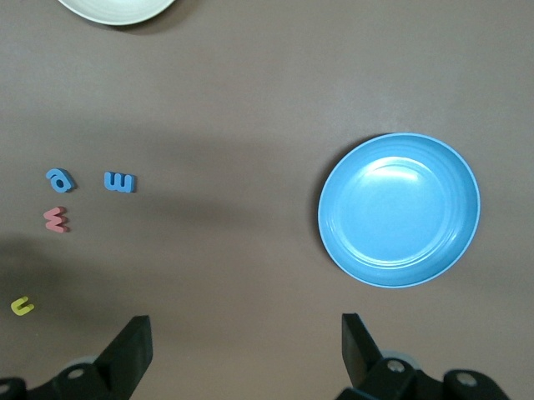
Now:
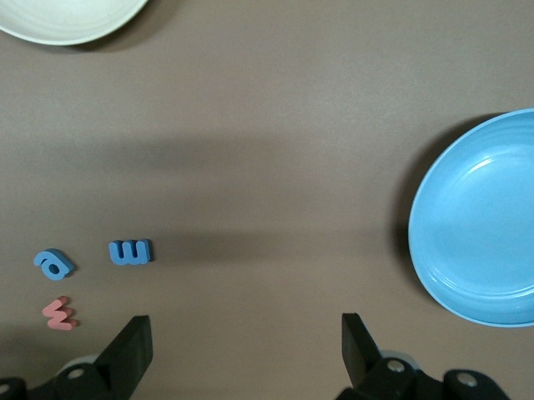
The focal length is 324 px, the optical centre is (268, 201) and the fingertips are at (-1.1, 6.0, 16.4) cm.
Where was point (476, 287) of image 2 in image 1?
[368, 258]
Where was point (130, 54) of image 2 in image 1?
[150, 40]
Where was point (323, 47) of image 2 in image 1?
[284, 62]
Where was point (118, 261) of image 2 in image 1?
[108, 186]
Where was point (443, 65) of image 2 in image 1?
[365, 92]
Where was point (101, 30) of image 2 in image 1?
[133, 18]
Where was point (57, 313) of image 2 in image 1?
[55, 218]
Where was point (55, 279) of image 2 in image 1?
[59, 191]
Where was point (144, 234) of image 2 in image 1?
[132, 171]
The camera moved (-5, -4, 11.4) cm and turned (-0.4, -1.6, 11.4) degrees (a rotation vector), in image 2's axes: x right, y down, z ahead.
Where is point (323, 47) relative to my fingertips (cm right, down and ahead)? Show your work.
Match in image 1: (284, 62)
Lens distortion: small
Without the rotation = (284, 62) rotated by (0.4, 1.6, -11.4) degrees = (265, 58)
Disparity in x = 265 - 323 = -58 px
Pixels from centre = 265 - 268 = -3 px
Depth = (focal length × move right - pixels from centre × move ahead) / disparity = (324 × (-5) - (-3) × 11.4) / (-58) = (-1620 - (-34.2)) / (-58) = -1585.8 / (-58) = 27.3 cm
Right of the camera ≈ 4.7 cm
Down from the camera ≈ -13.2 cm
From the fingertips = (right, down, depth) - fingertips = (4.7, -13.2, 27.3) - (-1.1, 6.0, 16.4) = (5.8, -19.2, 10.9) cm
Would the fingertips close on that exact spot? no
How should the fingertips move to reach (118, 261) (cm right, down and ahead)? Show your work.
Match in image 1: (108, 186)
Lens distortion: small
Without the rotation = (108, 186) rotated by (0.4, 1.6, -11.4) degrees = (119, 215)
Disparity in y = 215 - 261 = -46 px
Pixels from centre = 215 - 201 = 14 px
Depth = (focal length × move down - pixels from centre × move ahead) / disparity = (324 × (-4) - 14 × 11.4) / (-46) = (-1296 - 159.6) / (-46) = -1455.6 / (-46) = 31.6 cm
Right of the camera ≈ -14.9 cm
Down from the camera ≈ 5.9 cm
From the fingertips = (right, down, depth) - fingertips = (-14.9, 5.9, 31.6) - (-1.1, 6.0, 16.4) = (-13.8, -0.1, 15.2) cm
Would the fingertips close on that exact spot? no
